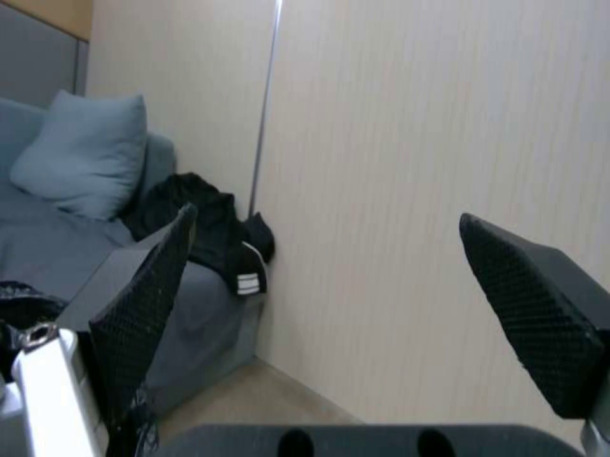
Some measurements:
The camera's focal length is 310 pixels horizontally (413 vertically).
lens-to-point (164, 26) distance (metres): 1.36
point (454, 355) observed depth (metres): 0.85
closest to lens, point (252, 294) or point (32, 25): point (252, 294)
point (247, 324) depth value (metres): 1.05
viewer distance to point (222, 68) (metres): 1.21
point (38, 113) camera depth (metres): 1.42
